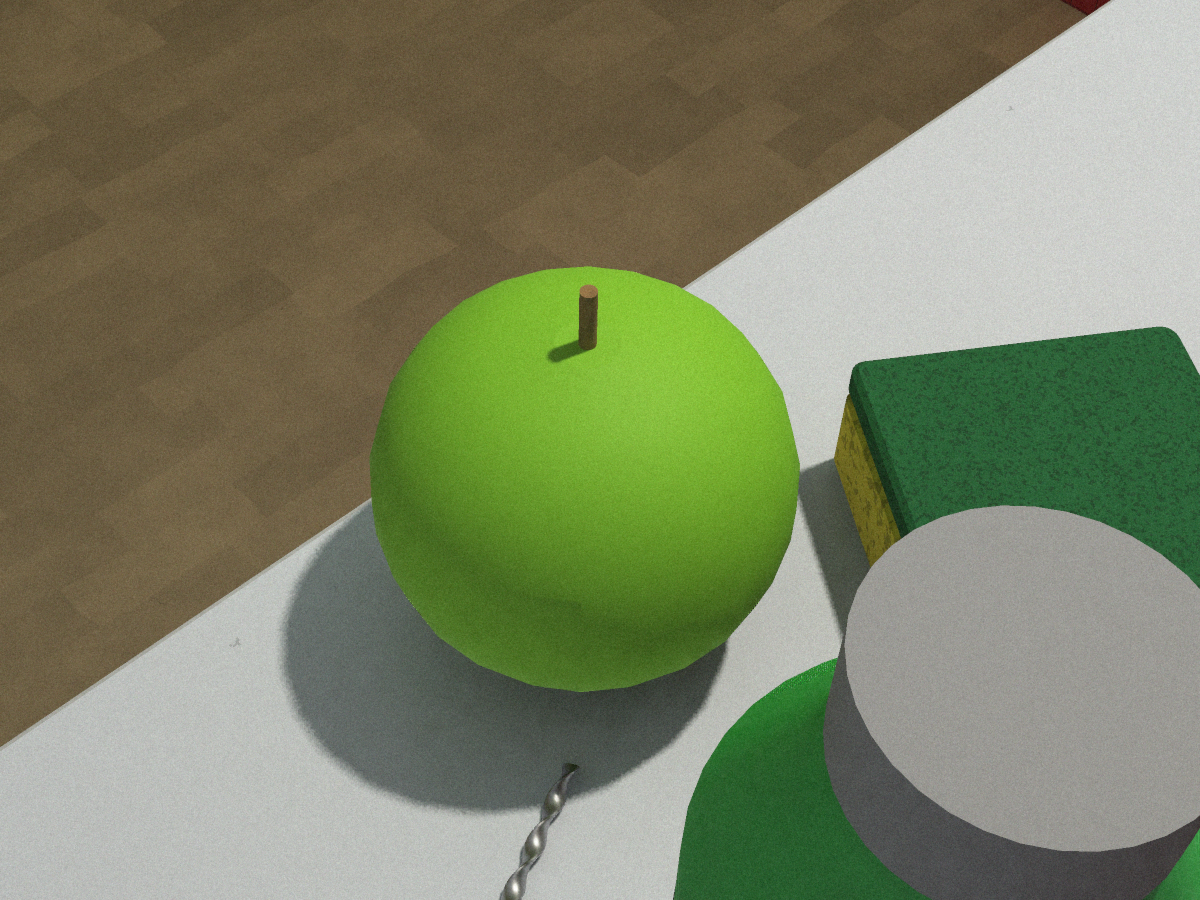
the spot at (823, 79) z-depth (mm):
1812
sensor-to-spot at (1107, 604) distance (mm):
128
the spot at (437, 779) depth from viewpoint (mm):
251
